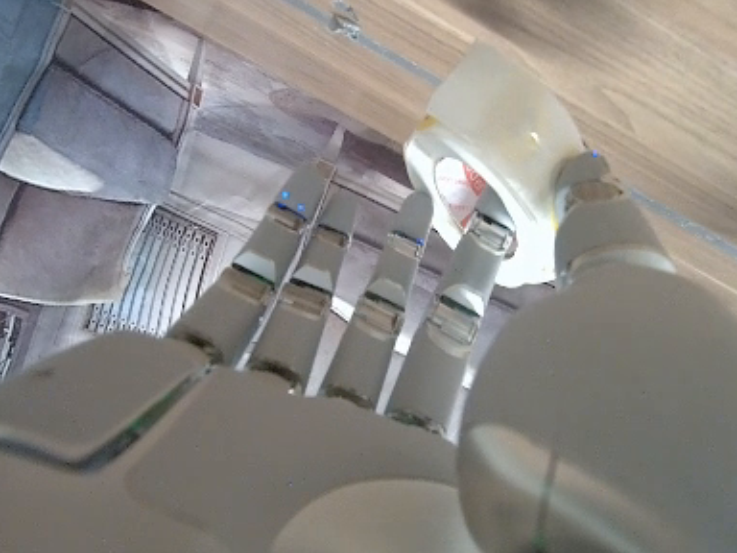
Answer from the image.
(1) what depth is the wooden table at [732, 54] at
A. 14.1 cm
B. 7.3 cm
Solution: A
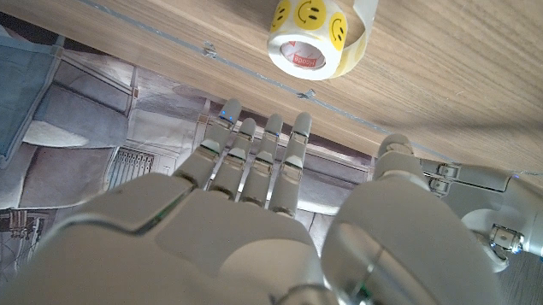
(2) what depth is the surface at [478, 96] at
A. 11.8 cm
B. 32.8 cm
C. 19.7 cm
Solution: C
